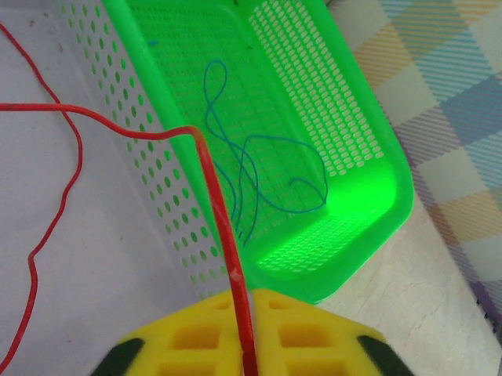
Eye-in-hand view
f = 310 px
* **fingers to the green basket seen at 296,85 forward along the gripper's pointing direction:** 34.2 cm
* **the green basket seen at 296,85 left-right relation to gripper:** right
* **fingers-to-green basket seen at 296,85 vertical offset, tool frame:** 1.9 cm up
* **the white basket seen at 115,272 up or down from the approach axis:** down
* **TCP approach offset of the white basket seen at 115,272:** 11.1 cm
